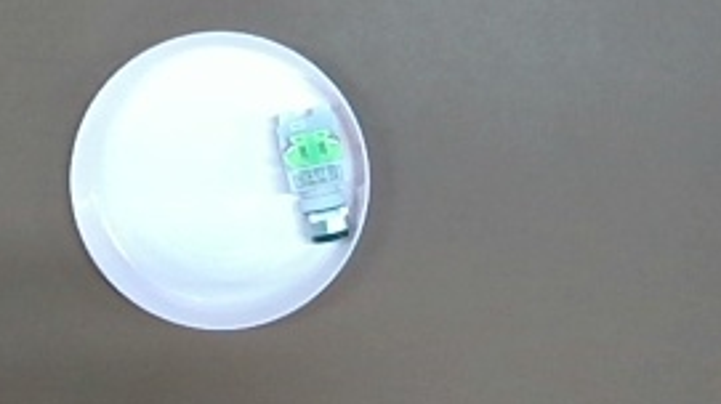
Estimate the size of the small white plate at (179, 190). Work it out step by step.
True span ≈ 18.4 cm
Edges: (70, 180), (368, 180)
Span in the image = 368 - 70 = 298 px
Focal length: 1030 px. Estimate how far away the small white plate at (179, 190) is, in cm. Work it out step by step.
Depth = focal length · true span / span in the image = 1030 · 18.4 / 298 = 63.6 cm
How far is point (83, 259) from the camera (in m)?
0.66
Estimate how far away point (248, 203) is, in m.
0.65
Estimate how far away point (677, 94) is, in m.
0.65
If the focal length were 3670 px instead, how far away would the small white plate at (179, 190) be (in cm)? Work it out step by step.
Depth = focal length · true span / span in the image = 3670 · 18.4 / 298 = 226.6 cm
